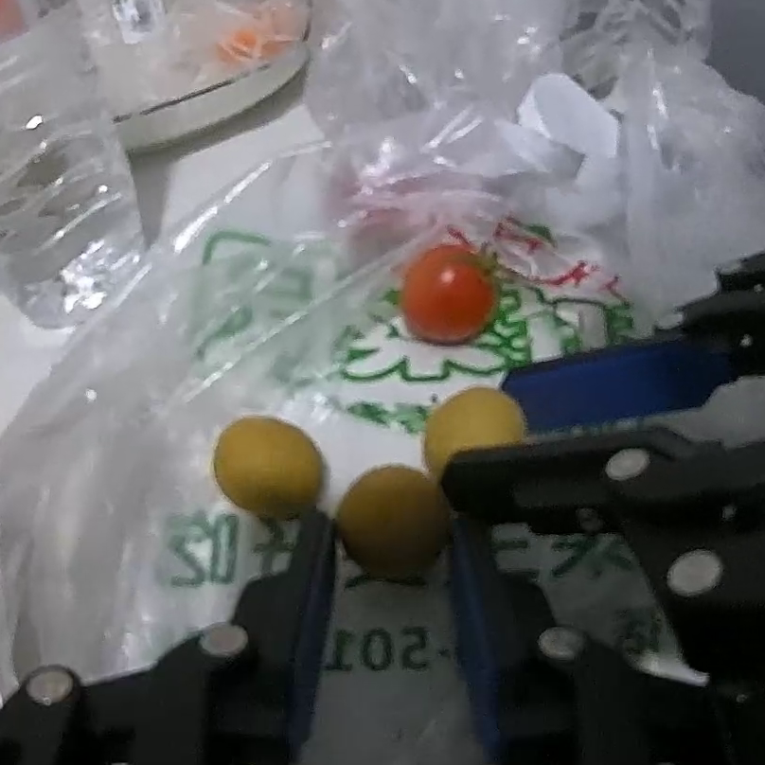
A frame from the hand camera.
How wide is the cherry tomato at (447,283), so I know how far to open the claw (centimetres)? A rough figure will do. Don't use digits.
three centimetres
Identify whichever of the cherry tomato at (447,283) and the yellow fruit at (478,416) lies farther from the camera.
the cherry tomato
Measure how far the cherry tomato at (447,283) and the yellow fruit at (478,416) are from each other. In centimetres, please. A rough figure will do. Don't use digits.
five centimetres
